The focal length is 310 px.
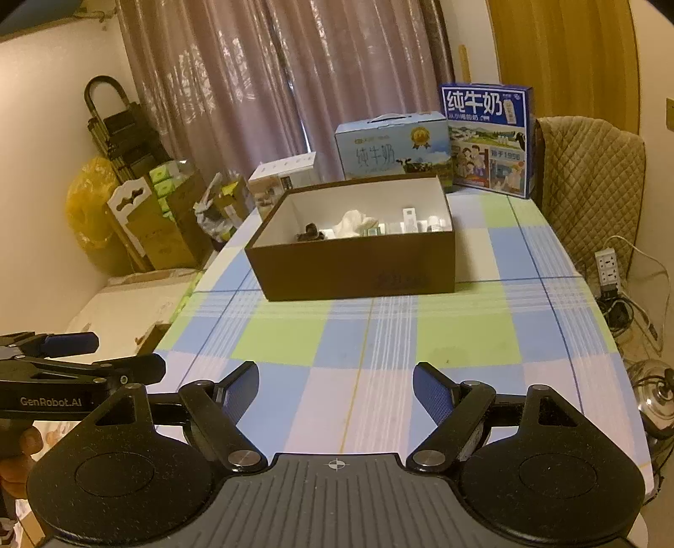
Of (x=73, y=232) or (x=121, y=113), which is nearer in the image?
(x=73, y=232)

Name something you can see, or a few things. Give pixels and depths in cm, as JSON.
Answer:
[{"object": "milk cartons", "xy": [484, 139], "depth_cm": 64.8}]

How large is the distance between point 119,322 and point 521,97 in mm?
1646

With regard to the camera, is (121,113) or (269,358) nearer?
(269,358)

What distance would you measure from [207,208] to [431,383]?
1419mm

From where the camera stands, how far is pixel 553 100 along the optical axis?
1.929 feet

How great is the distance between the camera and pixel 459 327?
1.443ft

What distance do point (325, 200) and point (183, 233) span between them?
89.9 cm

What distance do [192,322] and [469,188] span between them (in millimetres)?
751

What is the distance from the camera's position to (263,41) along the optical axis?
1.251 meters

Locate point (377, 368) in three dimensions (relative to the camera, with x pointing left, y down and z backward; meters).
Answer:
(-0.056, 0.103, -0.420)

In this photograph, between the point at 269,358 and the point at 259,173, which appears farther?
the point at 259,173

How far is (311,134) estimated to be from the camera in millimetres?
1588

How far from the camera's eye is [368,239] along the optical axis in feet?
1.507

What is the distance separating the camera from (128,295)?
1.334 meters

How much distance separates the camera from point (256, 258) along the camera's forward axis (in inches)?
20.62

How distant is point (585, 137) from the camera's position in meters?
0.587

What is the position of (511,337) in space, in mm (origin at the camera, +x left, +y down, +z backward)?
(-249, 64, -399)
